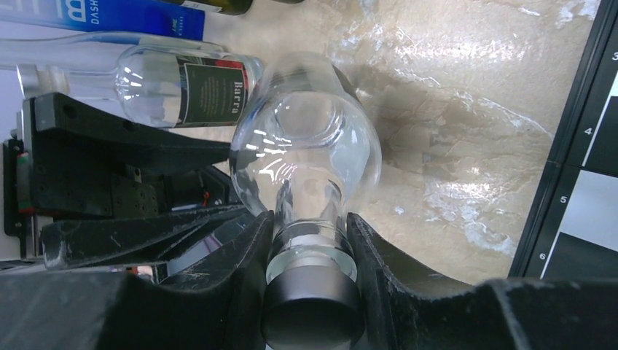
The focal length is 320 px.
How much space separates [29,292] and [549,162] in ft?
0.701

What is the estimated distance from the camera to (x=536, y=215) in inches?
7.16

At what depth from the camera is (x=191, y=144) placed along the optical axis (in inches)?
8.51

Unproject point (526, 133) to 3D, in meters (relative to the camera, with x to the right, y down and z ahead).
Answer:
(0.133, -0.029, 0.197)

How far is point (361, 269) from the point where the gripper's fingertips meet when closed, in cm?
4.4

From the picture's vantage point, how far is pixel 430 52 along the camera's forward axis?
0.237m

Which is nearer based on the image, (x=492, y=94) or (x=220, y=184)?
(x=492, y=94)

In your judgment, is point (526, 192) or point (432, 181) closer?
point (526, 192)

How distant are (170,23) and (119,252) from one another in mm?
453

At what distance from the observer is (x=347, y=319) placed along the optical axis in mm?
90

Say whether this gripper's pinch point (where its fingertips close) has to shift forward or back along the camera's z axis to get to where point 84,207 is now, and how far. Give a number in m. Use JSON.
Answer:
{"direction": "forward", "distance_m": 0.026}

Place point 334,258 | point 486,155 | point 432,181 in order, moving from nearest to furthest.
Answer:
point 334,258 → point 486,155 → point 432,181

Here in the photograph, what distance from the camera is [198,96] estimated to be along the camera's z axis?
34.5 cm

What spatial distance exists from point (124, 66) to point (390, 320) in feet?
1.186

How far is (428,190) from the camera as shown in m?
0.255

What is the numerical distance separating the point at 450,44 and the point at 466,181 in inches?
3.90

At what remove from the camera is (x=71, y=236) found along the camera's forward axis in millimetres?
147

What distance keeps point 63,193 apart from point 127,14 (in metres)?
0.404

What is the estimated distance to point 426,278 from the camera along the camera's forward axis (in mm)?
74

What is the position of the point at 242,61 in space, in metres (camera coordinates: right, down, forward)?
(-0.088, -0.143, 0.384)

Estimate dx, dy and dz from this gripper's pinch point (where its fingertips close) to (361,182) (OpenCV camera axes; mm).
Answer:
(26, -24, 16)

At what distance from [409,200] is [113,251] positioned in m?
0.215

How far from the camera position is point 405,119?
0.262 meters

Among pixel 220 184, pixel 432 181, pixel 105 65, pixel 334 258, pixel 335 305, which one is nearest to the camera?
pixel 335 305

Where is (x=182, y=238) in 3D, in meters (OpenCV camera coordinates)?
(-0.094, 0.042, 0.224)

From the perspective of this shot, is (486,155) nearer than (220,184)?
Yes

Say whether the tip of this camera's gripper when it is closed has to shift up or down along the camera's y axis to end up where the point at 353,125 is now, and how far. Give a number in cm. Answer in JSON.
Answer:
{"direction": "up", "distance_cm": 5.3}
